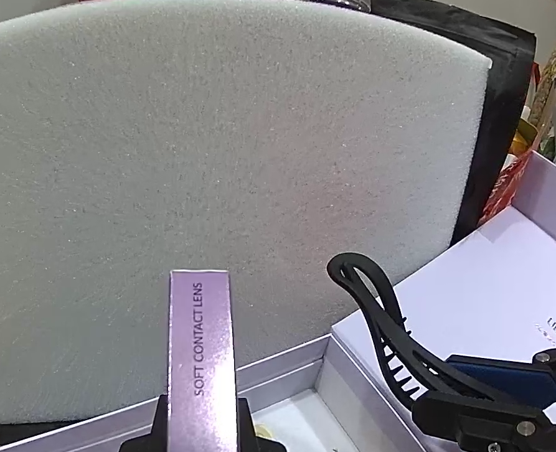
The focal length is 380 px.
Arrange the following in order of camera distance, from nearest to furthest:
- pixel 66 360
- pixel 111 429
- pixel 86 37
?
1. pixel 86 37
2. pixel 111 429
3. pixel 66 360

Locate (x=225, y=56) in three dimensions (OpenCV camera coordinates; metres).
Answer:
(-0.020, -0.079, 0.163)

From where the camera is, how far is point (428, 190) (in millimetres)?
242

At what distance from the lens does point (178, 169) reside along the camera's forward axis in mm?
177

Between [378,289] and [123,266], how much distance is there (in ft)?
0.410

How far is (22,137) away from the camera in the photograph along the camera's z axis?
5.65 inches

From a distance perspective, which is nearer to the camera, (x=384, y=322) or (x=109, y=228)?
(x=384, y=322)

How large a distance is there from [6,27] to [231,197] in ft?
0.458

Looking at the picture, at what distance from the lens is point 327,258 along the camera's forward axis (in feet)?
0.756

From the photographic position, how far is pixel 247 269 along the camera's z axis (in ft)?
0.697

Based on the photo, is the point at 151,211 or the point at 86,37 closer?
the point at 86,37

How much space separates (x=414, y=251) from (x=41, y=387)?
0.876 ft

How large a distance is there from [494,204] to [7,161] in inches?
13.34

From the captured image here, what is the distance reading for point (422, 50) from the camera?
195 millimetres

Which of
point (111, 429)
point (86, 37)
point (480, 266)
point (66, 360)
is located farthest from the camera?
point (480, 266)

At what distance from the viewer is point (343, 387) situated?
0.229 meters

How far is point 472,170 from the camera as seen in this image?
25.7 cm

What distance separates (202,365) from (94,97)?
5.21 inches

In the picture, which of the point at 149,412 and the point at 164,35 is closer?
the point at 164,35

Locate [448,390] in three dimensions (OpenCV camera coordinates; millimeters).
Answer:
(67, 56, 124)

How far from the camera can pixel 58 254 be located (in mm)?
169

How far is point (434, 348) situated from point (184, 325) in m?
0.186

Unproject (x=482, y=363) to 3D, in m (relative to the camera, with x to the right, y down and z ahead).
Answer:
(0.087, 0.050, 0.134)
